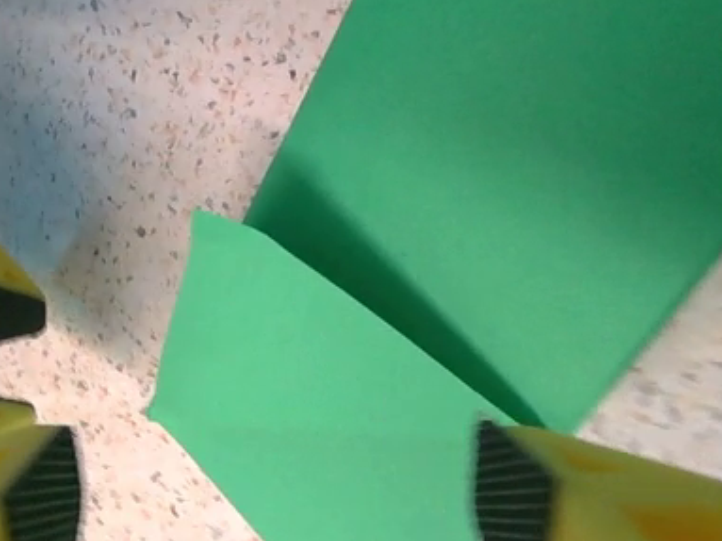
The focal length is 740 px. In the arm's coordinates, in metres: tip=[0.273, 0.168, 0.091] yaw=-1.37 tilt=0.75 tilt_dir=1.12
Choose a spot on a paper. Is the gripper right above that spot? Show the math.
Paper: at (568, 106)
Where the gripper would land: (508, 332)
Error right in the picture: about 0.013 m
Error up in the picture: about 0.048 m
Picture right, in the arm's axes = (cos(yaw), sin(yaw)) = (cos(-1.37), sin(-1.37)) = (0.199, -0.980)
Picture up, in the arm's axes = (-sin(yaw), cos(yaw)) = (0.980, 0.199)
Move = error right * picture right + error up * picture up = 0.013 * (0.199, -0.980) + 0.048 * (0.980, 0.199) = (0.050, -0.003) m
Goal = tip + move = (0.273, 0.168) + (0.050, -0.003) = (0.323, 0.165) m
Distance to move = sqrt(0.050^2 + (-0.003)^2) = 0.050 m
Lined up (within 0.02 m)? 0.050 >= 0.02, so no
